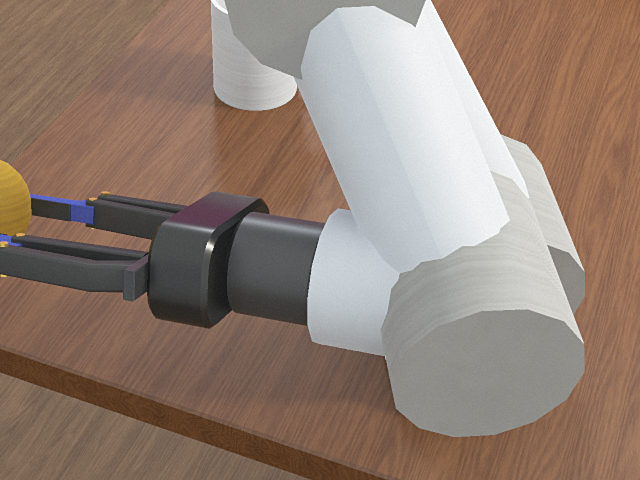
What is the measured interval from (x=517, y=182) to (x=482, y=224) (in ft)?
0.396

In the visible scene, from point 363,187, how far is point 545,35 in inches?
22.36

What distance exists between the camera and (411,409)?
49.5 centimetres

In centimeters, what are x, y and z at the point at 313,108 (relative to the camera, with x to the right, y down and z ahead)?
(-0.3, -6.1, 49.8)

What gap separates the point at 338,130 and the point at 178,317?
12.1cm

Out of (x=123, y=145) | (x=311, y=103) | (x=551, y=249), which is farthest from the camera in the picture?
(x=123, y=145)

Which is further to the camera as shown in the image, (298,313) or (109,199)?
(109,199)

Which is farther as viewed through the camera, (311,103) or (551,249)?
(551,249)

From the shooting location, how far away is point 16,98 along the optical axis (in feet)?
6.327

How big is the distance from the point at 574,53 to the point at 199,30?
0.343 m

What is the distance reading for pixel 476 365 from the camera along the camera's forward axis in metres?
0.478

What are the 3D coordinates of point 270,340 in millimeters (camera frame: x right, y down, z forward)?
(-33, 66, 708)

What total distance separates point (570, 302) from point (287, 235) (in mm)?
190

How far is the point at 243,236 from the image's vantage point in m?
0.527

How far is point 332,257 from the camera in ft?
1.656

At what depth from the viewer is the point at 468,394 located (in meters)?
0.492

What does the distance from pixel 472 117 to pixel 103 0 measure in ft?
5.788

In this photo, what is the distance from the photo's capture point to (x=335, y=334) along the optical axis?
1.685 feet

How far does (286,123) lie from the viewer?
2.900 ft

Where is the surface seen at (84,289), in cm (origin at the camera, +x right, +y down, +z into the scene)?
(-11.3, 2.4, 51.5)

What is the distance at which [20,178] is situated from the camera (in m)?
0.588

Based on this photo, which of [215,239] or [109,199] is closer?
[215,239]

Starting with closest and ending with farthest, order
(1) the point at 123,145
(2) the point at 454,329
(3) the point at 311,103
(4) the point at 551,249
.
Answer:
(2) the point at 454,329 → (3) the point at 311,103 → (4) the point at 551,249 → (1) the point at 123,145
